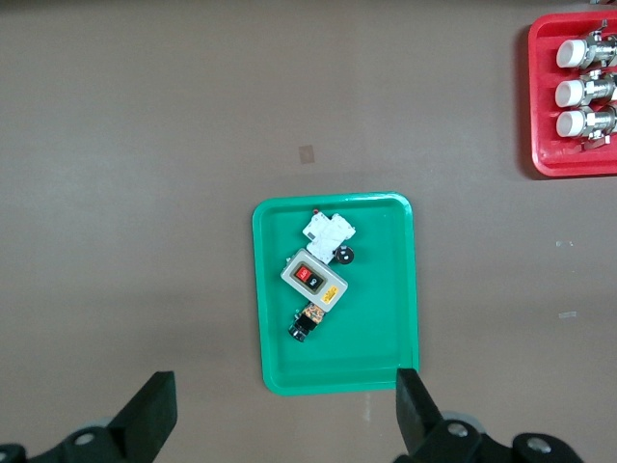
**will need to grip the green tray, how wide is it
Tell me briefly.**
About 26.1 centimetres across.

**The green tray — depth? Tell me briefly.**
About 64.9 centimetres.

